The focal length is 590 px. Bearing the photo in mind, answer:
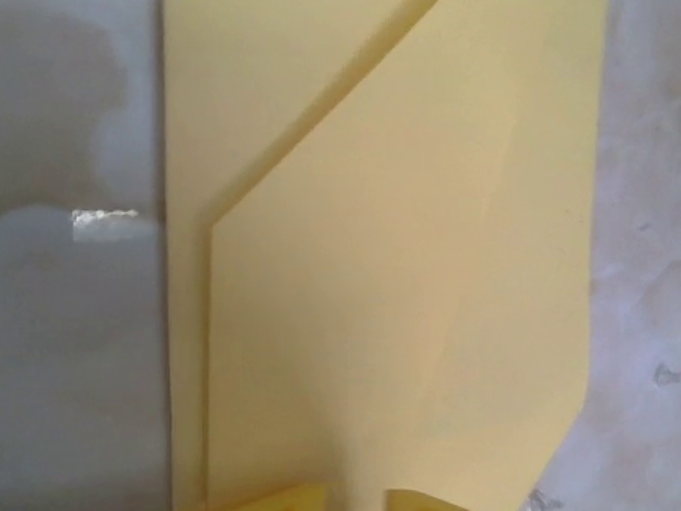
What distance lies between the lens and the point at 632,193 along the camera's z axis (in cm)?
13.8

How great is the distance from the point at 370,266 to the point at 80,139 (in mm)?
48

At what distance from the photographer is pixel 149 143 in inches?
3.09

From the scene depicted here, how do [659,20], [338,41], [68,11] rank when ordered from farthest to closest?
[659,20] → [338,41] → [68,11]

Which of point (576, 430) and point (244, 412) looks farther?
point (576, 430)

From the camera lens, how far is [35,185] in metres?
0.072

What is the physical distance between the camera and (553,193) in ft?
0.404

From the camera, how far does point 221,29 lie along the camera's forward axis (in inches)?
3.26

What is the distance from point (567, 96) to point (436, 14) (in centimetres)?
3.7

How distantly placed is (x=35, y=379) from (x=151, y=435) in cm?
1.7

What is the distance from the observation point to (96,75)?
0.244 feet

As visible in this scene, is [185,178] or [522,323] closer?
[185,178]

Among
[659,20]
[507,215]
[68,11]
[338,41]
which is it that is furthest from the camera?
[659,20]

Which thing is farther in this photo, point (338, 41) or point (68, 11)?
point (338, 41)

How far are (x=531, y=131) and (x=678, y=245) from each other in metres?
0.064

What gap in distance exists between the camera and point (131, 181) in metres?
0.077

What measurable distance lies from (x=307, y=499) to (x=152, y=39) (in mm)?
65

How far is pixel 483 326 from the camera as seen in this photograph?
0.115 meters

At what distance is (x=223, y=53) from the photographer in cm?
8.3

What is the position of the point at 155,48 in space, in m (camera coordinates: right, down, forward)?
(-0.024, -0.026, 0.078)

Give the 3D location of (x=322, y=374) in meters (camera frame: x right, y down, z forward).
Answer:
(-0.003, 0.019, 0.095)

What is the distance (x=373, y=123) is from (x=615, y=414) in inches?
3.87

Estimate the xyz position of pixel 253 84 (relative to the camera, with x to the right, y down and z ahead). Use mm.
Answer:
(-12, -24, 86)
